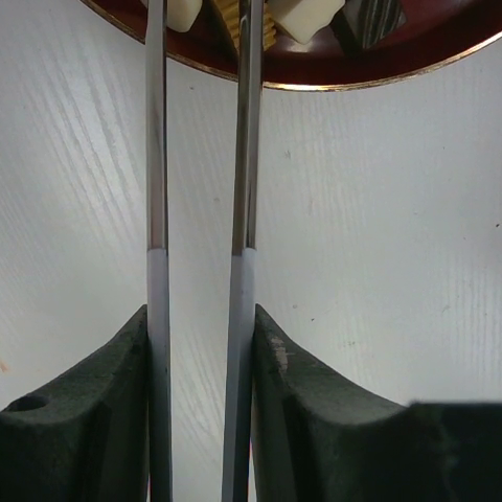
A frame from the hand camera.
the red plate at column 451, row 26 horizontal side vs hand: right
the metal tweezers distance from fingertips (m): 0.050
end effector to the red plate axial (m): 0.123
